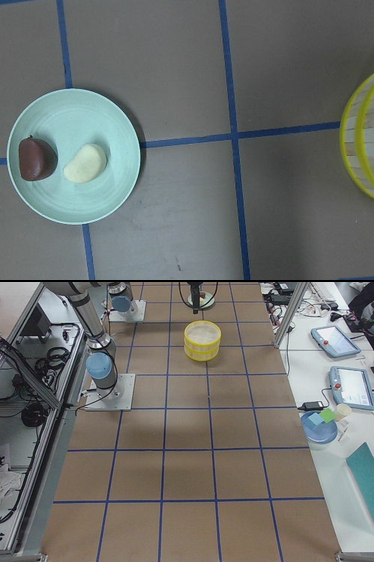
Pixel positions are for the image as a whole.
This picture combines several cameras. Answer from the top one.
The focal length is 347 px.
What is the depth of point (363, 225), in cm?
52.3
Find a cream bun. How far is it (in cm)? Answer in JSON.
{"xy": [86, 163], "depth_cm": 49.5}
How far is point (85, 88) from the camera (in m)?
0.531
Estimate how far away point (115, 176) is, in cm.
53.3
